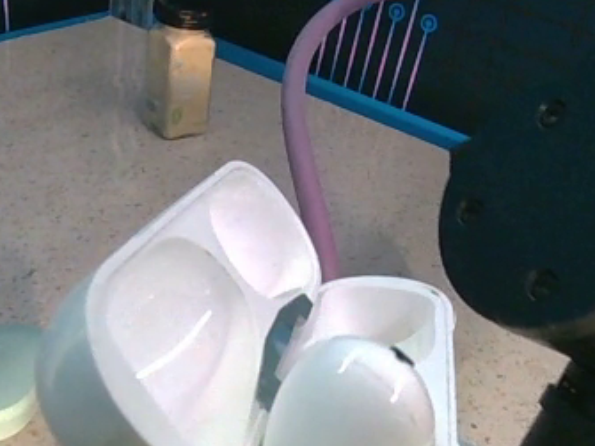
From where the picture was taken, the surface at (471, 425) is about 370 millimeters away.
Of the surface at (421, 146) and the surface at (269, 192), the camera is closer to the surface at (269, 192).
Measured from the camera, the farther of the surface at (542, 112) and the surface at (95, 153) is the surface at (95, 153).
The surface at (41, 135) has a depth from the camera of 556 millimeters.
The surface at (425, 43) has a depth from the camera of 730 millimeters.
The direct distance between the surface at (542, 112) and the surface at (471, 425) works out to 261 millimeters.
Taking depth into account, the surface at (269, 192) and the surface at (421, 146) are 593 millimeters apart.
